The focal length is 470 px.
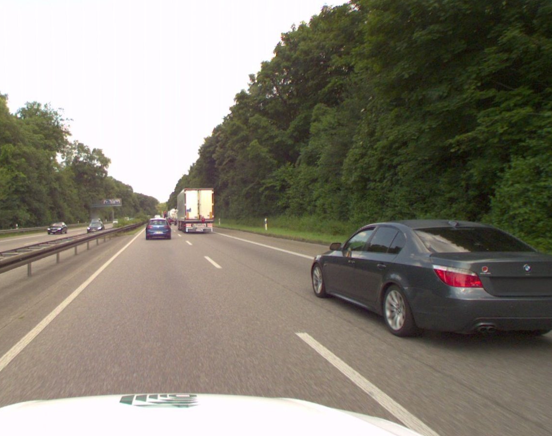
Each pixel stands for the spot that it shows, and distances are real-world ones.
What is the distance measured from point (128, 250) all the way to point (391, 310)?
53.3 feet

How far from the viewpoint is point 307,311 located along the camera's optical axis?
7.75 m

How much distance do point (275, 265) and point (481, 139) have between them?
386 inches

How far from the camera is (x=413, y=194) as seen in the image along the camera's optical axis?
23946 mm

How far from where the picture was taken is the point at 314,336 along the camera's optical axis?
624cm

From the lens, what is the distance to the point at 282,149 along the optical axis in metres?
49.2

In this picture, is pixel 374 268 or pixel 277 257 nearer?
pixel 374 268

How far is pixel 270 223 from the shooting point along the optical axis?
154 ft

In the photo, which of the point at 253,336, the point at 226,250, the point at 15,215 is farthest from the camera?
the point at 15,215

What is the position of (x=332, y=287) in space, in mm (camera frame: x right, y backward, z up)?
(860, -8703, -1181)

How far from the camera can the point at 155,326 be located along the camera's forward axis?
6501 mm

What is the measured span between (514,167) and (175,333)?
1490cm

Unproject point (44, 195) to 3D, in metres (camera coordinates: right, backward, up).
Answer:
(-35.28, -65.84, 3.42)

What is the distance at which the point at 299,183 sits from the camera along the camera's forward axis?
41.9 metres

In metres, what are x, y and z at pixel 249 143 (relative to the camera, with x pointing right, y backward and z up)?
(-3.10, -49.41, 7.54)

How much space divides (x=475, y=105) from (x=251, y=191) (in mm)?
38470

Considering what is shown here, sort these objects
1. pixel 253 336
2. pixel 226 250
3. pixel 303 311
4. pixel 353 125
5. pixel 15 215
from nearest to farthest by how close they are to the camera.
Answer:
pixel 253 336 < pixel 303 311 < pixel 226 250 < pixel 353 125 < pixel 15 215

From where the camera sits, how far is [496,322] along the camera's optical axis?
16.4ft

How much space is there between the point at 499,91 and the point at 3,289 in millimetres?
19786

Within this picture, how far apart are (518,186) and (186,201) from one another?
90.5 ft

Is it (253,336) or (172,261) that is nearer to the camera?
(253,336)

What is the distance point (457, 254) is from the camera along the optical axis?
565 centimetres

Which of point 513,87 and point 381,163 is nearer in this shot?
point 513,87
